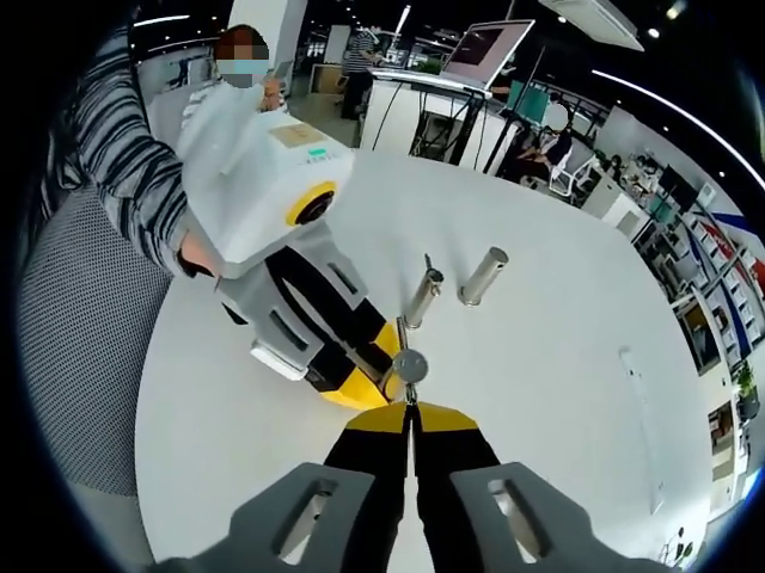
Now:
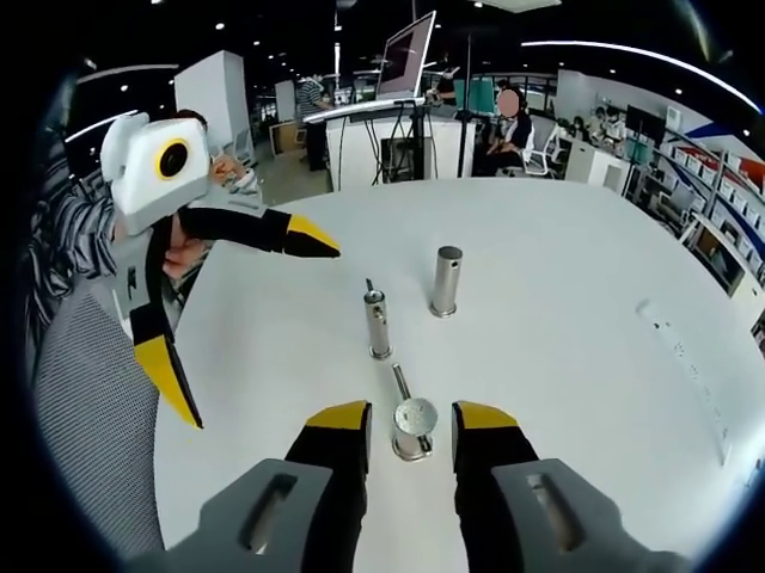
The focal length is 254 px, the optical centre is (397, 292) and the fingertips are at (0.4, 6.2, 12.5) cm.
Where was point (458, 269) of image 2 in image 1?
[500, 271]
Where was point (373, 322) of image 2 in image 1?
[424, 296]
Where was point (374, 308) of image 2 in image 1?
[433, 285]
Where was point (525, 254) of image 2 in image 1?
[542, 272]
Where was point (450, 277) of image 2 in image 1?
[490, 275]
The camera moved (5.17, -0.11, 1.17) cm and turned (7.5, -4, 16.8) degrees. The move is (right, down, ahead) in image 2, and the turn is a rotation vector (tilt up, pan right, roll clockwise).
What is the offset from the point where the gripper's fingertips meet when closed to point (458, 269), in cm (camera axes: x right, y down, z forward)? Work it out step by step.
In image 1: (500, 271)
Lens distortion: too large to triangulate
Depth ≈ 19.7 cm
Right of the camera = (x − centre x) × depth / focal length = (458 − 397) × 19.7 / 254 = 4.7 cm
Down from the camera = (y − centre y) × depth / focal length = (269 − 292) × 19.7 / 254 = -1.8 cm
Offset = (right, down, depth) − fingertips = (4.7, -1.8, 19.7) − (0.4, 6.2, 12.5) = (4.3, -8.0, 7.2) cm
If I closed now, would that point be between the fingertips? no
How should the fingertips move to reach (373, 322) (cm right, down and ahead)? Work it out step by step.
In image 1: (424, 296)
Lens distortion: small
Without the rotation = (424, 296) rotated by (-7.5, 4, -16.8) degrees = (447, 318)
Disparity in x = 447 − 373 = 74 px
Pixels from centre = 447 − 397 = 50 px
Depth = (focal length × move right − pixels from centre × move ahead) / disparity = (254 × 5.17 − 50 × 1.17) / 74 = (1313.18 − 58.5) / 74 = 1254.68 / 74 = 17.0 cm
Right of the camera = (x − centre x) × depth / focal length = (373 − 397) × 17.0 / 254 = -1.6 cm
Down from the camera = (y − centre y) × depth / focal length = (322 − 292) × 17.0 / 254 = 2.0 cm
Offset = (right, down, depth) − fingertips = (-1.6, 2.0, 17.0) − (0.4, 6.2, 12.5) = (-2.0, -4.2, 4.5) cm
If I closed now, would that point be between the fingertips? no
